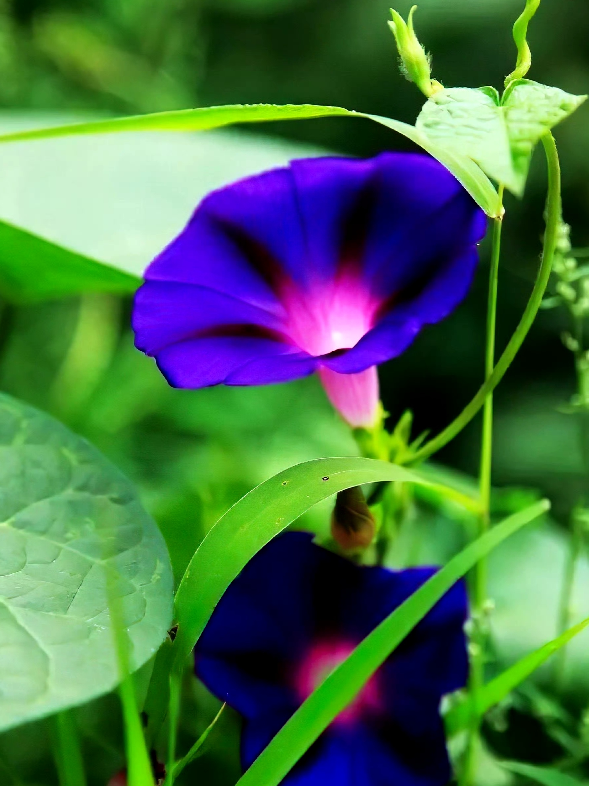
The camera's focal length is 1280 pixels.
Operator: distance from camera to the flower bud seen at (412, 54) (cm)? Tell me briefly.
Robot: Around 24.3cm.
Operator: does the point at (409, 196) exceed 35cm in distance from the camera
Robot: No.
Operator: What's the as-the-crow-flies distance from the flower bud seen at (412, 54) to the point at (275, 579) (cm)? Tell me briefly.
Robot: Somewhere around 11.0cm.
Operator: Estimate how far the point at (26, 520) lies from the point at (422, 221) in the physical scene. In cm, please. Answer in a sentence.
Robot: It's about 10.4cm.
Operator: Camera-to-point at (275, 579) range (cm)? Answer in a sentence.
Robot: I'd estimate 27.1cm.
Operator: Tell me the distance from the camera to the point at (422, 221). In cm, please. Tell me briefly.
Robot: Approximately 27.2cm.
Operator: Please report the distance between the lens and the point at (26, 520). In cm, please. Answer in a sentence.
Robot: The camera is 26.2cm from the point at (26, 520).
